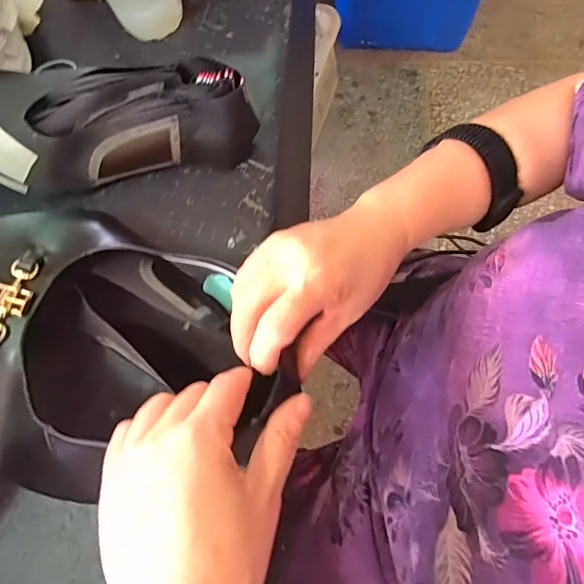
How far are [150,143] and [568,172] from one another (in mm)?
303

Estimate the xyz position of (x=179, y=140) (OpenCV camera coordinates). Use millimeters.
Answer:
(-89, -123, 334)

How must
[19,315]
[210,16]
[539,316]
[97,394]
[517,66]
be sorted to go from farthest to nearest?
1. [517,66]
2. [210,16]
3. [97,394]
4. [19,315]
5. [539,316]

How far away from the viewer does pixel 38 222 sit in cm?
31.7

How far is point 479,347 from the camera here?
23.6cm

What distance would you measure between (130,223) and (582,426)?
319 millimetres

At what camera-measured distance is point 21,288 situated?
11.16 inches

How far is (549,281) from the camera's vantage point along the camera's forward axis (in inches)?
8.22

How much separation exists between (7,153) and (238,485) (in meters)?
0.294

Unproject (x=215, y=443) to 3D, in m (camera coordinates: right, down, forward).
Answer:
(-0.030, 0.059, 0.193)

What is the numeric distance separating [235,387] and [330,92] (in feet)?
2.974

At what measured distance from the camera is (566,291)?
199 millimetres

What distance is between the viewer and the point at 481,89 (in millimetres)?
1143

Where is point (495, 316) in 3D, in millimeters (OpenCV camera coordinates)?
(108, 10, 231)

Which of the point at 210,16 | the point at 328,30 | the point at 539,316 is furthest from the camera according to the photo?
the point at 328,30

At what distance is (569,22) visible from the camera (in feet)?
3.785

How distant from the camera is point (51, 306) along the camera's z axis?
0.311 meters

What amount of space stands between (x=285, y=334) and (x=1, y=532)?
0.242 metres

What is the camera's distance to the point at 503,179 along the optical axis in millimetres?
264

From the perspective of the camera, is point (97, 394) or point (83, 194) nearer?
point (97, 394)

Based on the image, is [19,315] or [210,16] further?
[210,16]

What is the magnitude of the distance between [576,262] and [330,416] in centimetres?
85.2

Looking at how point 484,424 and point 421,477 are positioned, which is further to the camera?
point 421,477
